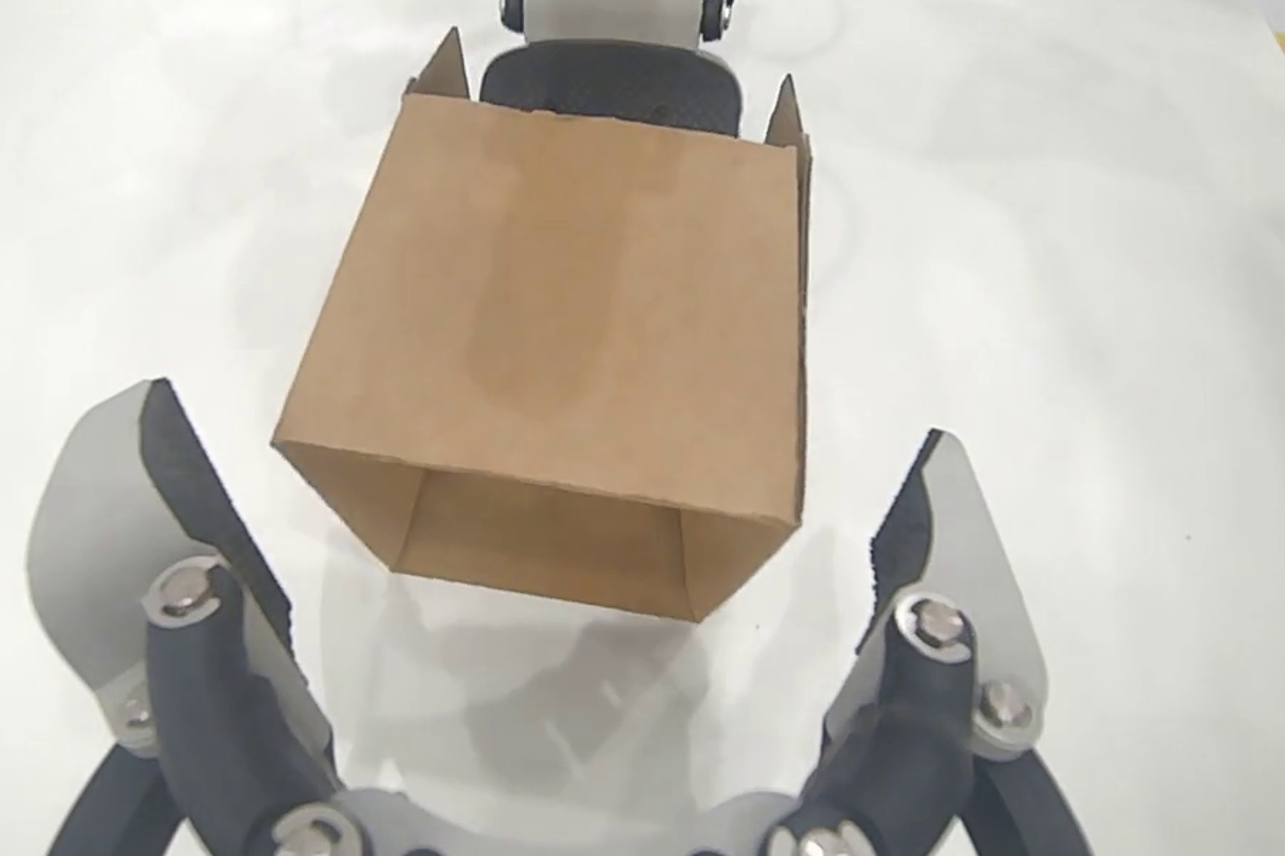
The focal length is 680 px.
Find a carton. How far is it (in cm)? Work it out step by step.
Location: (558, 331)
Edges: (328, 293), (803, 360)
Span in pixels = sqrt((803 - 328)^2 + (360 - 293)^2) = 480 px
Actual span ≈ 8.2 cm
Distance = focal length * actual span / span in pixels = 680 * 8.2 / 480 = 11.6 cm
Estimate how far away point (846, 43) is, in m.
0.280
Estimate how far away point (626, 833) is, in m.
0.147
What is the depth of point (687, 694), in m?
0.162
